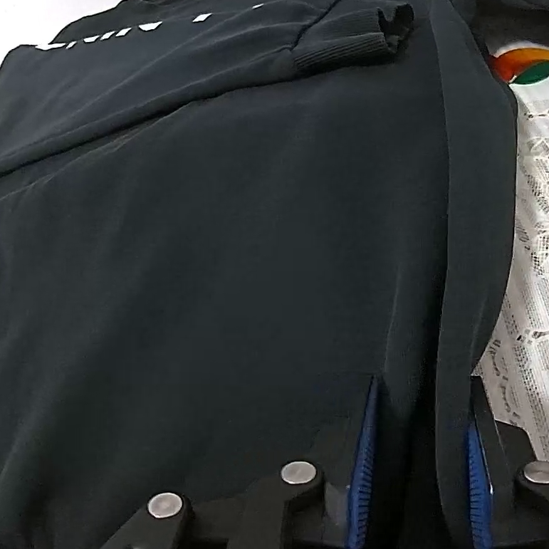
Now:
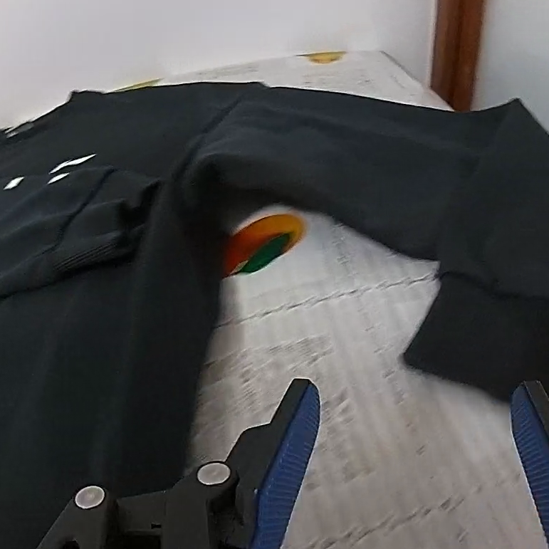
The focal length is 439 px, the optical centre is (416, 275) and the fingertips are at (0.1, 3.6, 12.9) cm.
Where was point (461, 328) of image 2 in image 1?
out of view
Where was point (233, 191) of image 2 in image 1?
[501, 15]
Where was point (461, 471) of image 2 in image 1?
out of view
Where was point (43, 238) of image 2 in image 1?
[271, 44]
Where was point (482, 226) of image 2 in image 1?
out of view
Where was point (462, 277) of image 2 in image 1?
out of view
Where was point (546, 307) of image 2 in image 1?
out of view
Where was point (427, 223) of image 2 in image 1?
out of view
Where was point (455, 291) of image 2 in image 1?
out of view
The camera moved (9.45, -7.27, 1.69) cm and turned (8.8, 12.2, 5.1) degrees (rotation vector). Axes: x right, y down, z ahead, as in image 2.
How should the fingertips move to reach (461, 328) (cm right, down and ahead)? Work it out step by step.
In image 1: out of view, so can't triangulate
Estimated depth ≈ 20.1 cm
Right of the camera = (x − centre x) × depth / focal length = (461 − 416) × 20.1 / 439 = 2.1 cm
Down from the camera = (y − centre y) × depth / focal length = (328 − 275) × 20.1 / 439 = 2.4 cm
From the fingertips = (right, down, depth) − fingertips = (2.1, 2.4, 20.1) − (0.1, 3.6, 12.9) = (2.0, -1.2, 7.2) cm
Would the fingertips close on that exact spot? no
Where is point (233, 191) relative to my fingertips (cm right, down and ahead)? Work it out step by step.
In image 1: (501, 15)
Lens distortion: too large to triangulate
Estimated depth ≈ 26.4 cm
Right of the camera ≈ -11.9 cm
Down from the camera ≈ -5.5 cm
From the fingertips = (right, down, depth) − fingertips = (-11.9, -5.5, 26.4) − (0.1, 3.6, 12.9) = (-12.0, -9.1, 13.5) cm
Would the fingertips close on that exact spot? no
